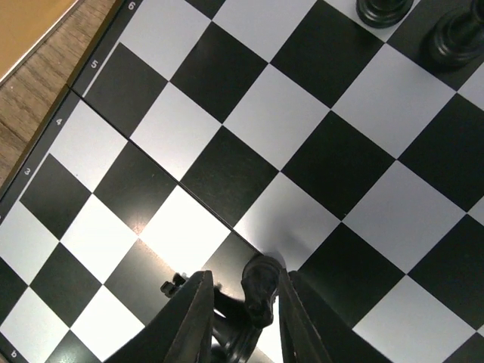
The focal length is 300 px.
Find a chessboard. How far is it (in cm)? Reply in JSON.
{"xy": [219, 132], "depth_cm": 12.6}
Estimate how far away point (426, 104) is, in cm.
10.9
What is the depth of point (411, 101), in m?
0.11
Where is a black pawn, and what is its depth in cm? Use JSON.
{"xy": [375, 13], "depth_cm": 10.5}
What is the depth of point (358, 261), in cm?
11.7
